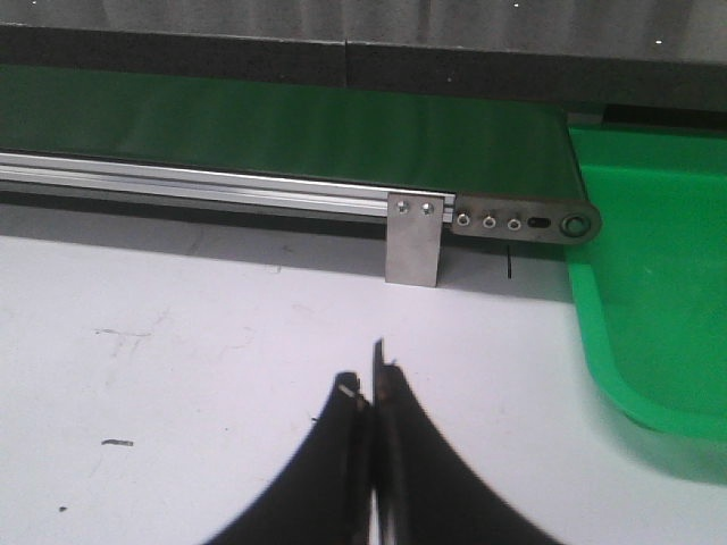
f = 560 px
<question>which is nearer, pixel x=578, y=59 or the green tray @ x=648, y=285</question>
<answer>The green tray @ x=648, y=285</answer>
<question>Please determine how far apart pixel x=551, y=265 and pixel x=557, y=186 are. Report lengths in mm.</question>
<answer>72 mm</answer>
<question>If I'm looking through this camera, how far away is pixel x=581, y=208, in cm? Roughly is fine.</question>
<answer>31 cm</answer>
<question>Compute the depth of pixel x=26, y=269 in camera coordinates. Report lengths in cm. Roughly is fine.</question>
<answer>38 cm</answer>
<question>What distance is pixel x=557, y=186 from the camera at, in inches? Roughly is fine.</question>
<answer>13 in</answer>
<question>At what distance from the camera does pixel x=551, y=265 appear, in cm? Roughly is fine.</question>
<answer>38 cm</answer>
